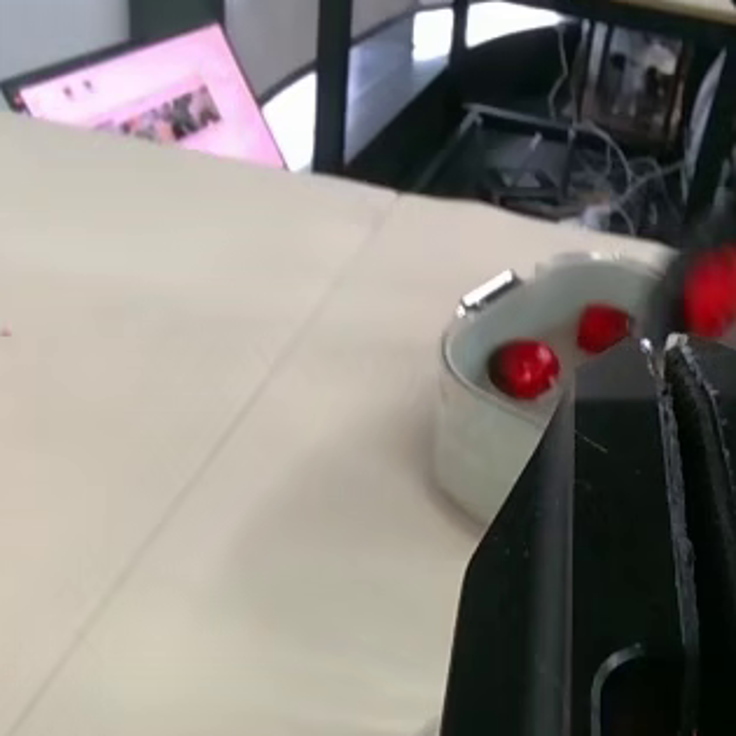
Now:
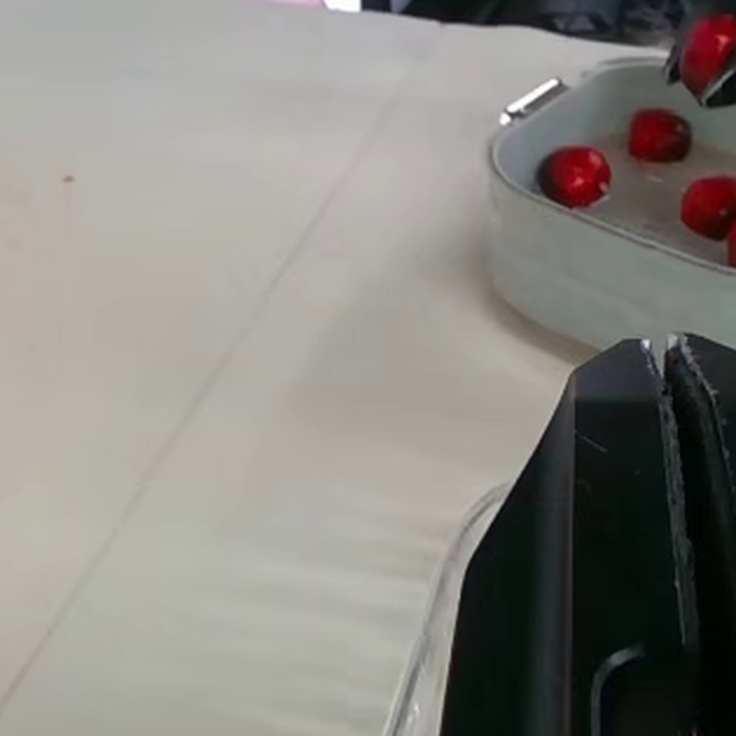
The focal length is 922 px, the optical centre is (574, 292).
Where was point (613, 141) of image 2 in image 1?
[562, 334]
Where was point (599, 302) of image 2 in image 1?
hidden
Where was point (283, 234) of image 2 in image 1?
[223, 407]
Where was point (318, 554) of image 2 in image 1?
out of view
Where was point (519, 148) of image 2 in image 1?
[471, 341]
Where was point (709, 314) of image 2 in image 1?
hidden
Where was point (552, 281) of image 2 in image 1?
[495, 481]
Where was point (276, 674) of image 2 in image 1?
out of view
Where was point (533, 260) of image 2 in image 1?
[478, 459]
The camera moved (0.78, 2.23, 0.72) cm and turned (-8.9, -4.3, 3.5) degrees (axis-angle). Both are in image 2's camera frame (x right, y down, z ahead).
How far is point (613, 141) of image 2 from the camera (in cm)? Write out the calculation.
In image 1: (562, 334)
Lens distortion: small
With the camera's turn undone = (562, 334) rotated by (8.9, 4.3, -3.5) degrees = (630, 189)
Parallax in y = 189 - 141 = 48 px
Pixels from centre = 189 - 292 = -103 px
Depth = (focal length · move down - pixels from centre · move ahead) / parallax = (922 · 2.23 - (-103) · 0.72) / 48 = (2056.06 - (-74.16)) / 48 = 2130.22 / 48 = 44.4 cm
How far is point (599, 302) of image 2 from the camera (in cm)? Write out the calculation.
In image 1: hidden, so can't triangulate
Depth by eye ≈ 34.9 cm
